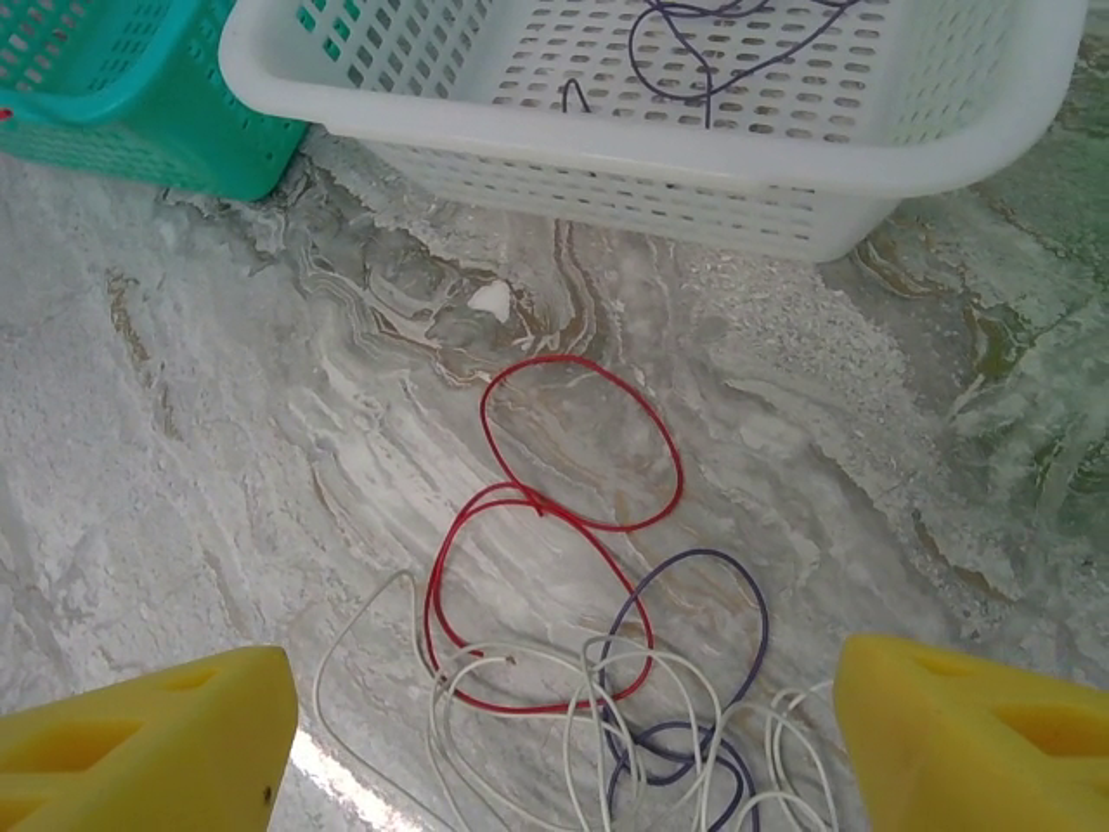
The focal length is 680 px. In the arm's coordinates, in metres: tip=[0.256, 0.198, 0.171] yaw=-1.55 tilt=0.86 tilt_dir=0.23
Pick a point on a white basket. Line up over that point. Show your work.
White basket: pixel (922, 94)
Going straight down, the gripper lands at: (669, 685)
Offset right in the image ≈ 0.111 m
Offset up in the image ≈ 0.193 m
Image right, in the arm's axes = (cos(yaw), sin(yaw)) = (cos(-1.55), sin(-1.55)) = (0.021, -1.000)
Image up, in the arm's axes = (-sin(yaw), cos(yaw)) = (1.000, 0.021)
Move = offset right × image right + offset up × image up = 0.111 × (0.021, -1.000) + 0.193 × (1.000, 0.021) = (0.195, -0.107) m
New position = tip + move = (0.256, 0.198) + (0.195, -0.107) = (0.451, 0.091) m
Distance to move = √(0.195² + (-0.107)²) = 0.222 m
Lined up before the move (within 0.02 m)? 0.222 ≥ 0.02, so no
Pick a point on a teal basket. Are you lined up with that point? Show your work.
Teal basket: pixel (113, 87)
Going straight down, the gripper lands at: (669, 685)
Offset right in the image ≈ -0.176 m
Offset up in the image ≈ 0.208 m
Image right, in the arm's axes = (cos(yaw), sin(yaw)) = (cos(-1.55), sin(-1.55)) = (0.021, -1.000)
Image up, in the arm's axes = (-sin(yaw), cos(yaw)) = (1.000, 0.021)
Move = offset right × image right + offset up × image up = -0.176 × (0.021, -1.000) + 0.208 × (1.000, 0.021) = (0.204, 0.180) m
New position = tip + move = (0.256, 0.198) + (0.204, 0.180) = (0.460, 0.378) m
Distance to move = √(0.204² + 0.180²) = 0.272 m
Lined up (within 0.02 m)? 0.272 ≥ 0.02, so no
